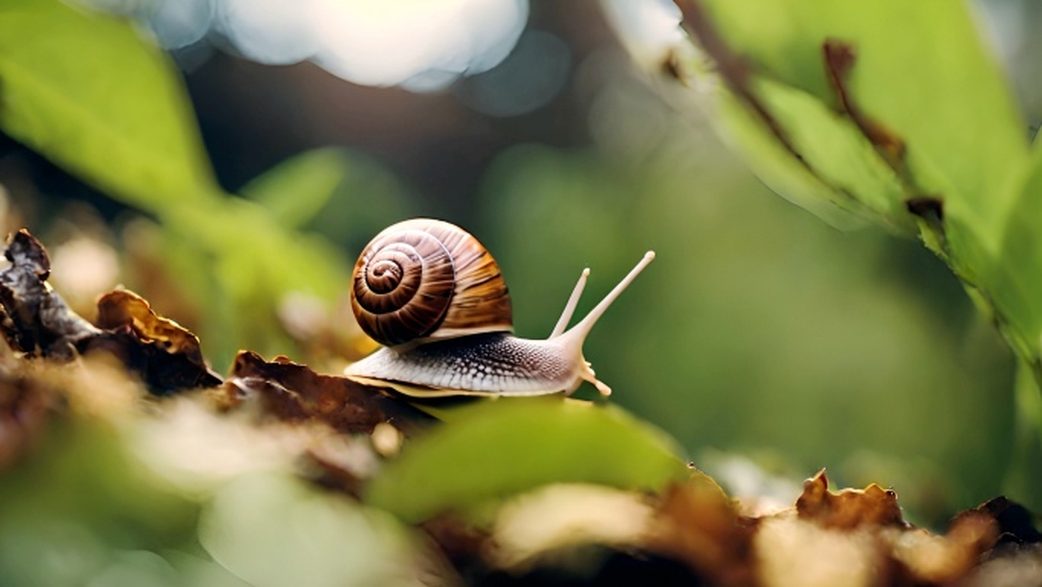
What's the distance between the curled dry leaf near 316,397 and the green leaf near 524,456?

47 mm

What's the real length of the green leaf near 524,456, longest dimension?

52 mm

